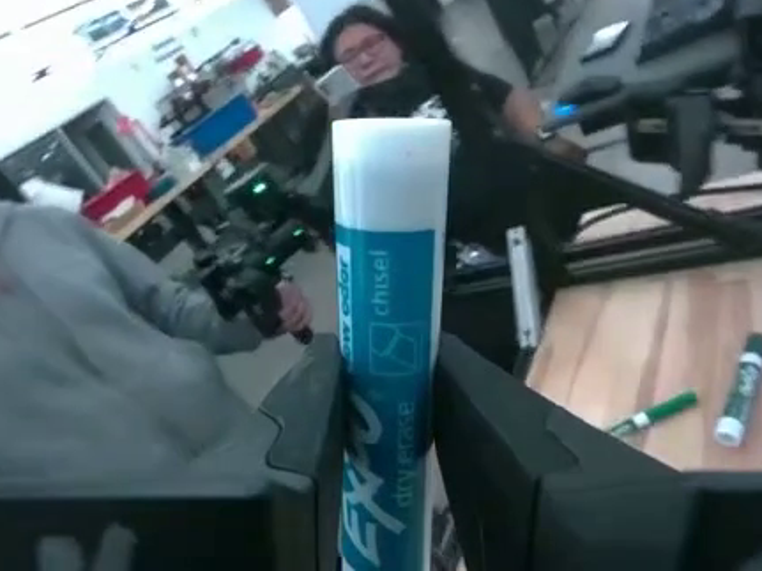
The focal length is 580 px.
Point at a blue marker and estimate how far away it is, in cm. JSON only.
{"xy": [389, 149], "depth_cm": 8.2}
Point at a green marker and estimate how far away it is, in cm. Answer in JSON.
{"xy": [685, 402], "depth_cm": 51.6}
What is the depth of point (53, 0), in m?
4.192
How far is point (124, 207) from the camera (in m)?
3.230
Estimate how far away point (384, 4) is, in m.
0.637
